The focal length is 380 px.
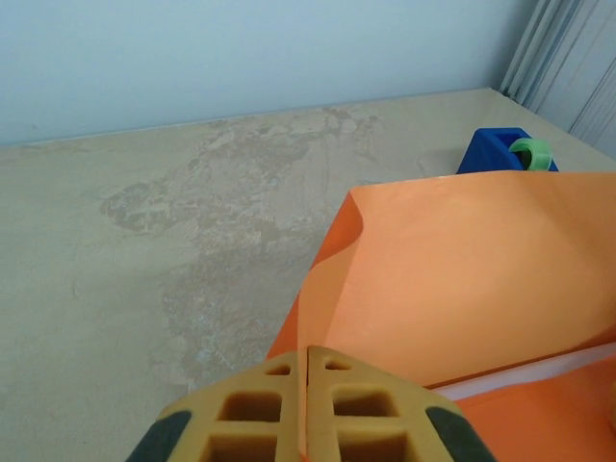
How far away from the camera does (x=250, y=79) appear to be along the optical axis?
563 mm

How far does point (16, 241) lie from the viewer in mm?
328

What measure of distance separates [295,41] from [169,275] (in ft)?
1.337

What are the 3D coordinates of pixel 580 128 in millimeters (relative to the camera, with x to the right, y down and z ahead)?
(473, -171, 634)

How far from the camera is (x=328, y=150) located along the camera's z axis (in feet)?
1.575

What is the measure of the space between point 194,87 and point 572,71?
2.039 ft

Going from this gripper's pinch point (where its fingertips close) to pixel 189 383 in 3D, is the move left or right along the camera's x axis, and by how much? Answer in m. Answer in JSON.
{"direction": "left", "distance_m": 0.078}

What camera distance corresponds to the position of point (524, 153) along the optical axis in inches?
14.90

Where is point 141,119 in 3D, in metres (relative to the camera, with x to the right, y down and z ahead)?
(-0.235, -0.156, 0.536)

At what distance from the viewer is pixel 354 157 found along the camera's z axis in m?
0.474

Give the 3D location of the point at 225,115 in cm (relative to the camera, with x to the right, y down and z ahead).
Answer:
(-12.2, -17.5, 58.4)

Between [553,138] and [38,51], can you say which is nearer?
[38,51]

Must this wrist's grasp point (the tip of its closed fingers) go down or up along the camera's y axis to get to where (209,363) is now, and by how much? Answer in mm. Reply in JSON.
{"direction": "down", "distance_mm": 60}

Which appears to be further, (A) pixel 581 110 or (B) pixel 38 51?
(A) pixel 581 110

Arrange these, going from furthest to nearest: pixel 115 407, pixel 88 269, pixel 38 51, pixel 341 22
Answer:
pixel 341 22, pixel 38 51, pixel 88 269, pixel 115 407

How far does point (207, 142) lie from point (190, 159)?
41 millimetres

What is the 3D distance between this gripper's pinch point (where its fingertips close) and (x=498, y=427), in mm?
200

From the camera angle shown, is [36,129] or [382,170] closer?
[382,170]

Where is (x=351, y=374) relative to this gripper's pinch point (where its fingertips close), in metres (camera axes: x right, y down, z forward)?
(0.009, -0.005, -0.018)

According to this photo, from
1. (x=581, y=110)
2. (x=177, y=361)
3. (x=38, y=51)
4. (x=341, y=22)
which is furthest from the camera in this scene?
(x=581, y=110)

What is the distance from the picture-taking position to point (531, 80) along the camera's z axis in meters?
0.688

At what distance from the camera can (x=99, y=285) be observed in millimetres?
302

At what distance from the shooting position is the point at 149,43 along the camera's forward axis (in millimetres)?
477

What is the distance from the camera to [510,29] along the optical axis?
0.701 m

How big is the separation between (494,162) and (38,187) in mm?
473

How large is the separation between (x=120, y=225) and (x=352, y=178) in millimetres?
252

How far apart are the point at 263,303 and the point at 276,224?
0.094 meters
